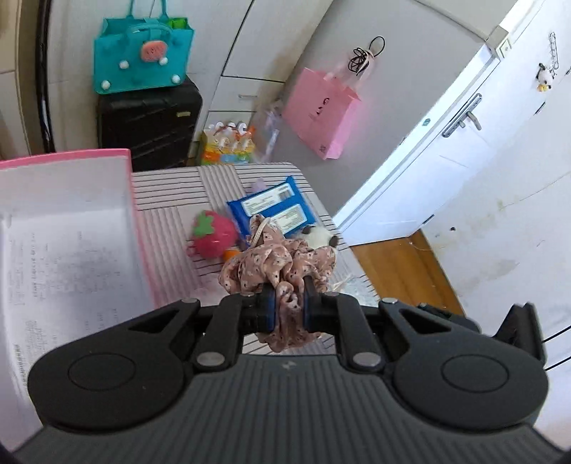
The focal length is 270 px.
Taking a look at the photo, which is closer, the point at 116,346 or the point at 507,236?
the point at 116,346

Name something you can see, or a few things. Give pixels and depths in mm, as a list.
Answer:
- white door (446,150): 926 mm
- pink floral scrunchie (278,271): 140 mm
- strawberry plush (214,237): 330 mm

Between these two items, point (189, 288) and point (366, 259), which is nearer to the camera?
point (189, 288)

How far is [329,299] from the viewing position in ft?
0.339

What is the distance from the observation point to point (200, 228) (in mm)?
331

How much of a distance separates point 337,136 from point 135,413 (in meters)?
0.957

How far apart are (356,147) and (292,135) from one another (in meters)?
0.363

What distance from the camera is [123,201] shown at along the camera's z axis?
0.303m

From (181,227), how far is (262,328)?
29.2 centimetres

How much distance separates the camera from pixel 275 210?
0.385 m

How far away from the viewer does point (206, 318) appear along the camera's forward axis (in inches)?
3.45

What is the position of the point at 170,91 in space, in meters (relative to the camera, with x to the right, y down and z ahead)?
(-0.376, -0.414, 0.722)

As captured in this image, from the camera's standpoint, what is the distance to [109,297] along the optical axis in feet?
0.807

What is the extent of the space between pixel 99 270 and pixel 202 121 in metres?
1.026

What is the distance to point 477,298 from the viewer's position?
139.6 cm

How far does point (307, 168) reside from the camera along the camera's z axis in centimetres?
114.2

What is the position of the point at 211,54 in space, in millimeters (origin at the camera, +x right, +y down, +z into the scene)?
(-291, -635, 846)

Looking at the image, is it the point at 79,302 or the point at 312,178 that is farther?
the point at 312,178
